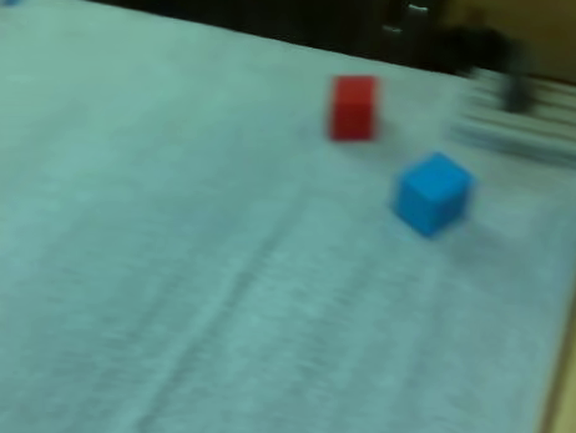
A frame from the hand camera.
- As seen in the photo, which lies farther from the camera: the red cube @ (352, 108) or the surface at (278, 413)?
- the red cube @ (352, 108)
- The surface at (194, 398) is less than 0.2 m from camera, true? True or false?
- false
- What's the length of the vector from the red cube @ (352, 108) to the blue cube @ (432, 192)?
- 0.10 m
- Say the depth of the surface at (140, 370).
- 0.43 m
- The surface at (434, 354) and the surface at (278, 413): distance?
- 0.10 m
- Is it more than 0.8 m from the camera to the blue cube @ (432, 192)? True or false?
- false
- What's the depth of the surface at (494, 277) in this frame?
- 0.47 m
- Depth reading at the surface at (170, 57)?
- 0.57 m
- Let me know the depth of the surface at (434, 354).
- 0.44 m
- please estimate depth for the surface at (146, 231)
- 0.48 m
